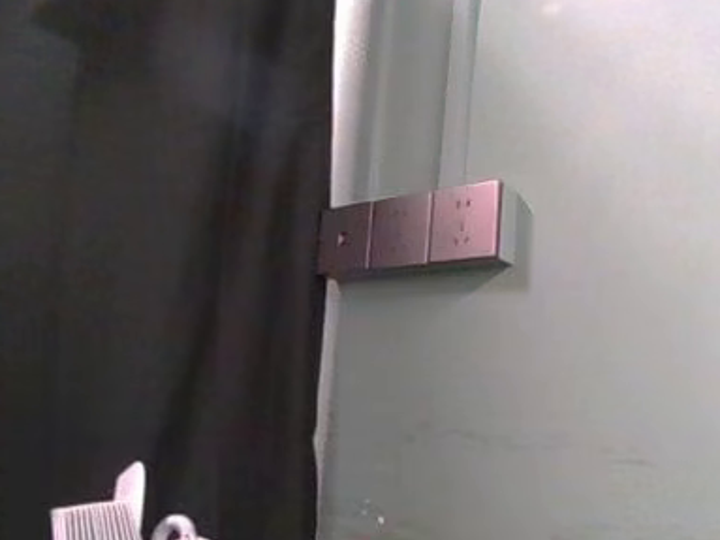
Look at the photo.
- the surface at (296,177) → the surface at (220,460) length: 36 cm
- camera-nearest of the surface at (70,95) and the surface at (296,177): the surface at (70,95)
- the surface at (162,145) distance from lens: 87 cm
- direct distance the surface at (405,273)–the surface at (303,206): 17 cm
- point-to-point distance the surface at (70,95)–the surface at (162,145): 11 cm
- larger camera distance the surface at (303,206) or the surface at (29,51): the surface at (303,206)
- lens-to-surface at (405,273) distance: 89 cm
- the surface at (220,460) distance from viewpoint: 87 cm
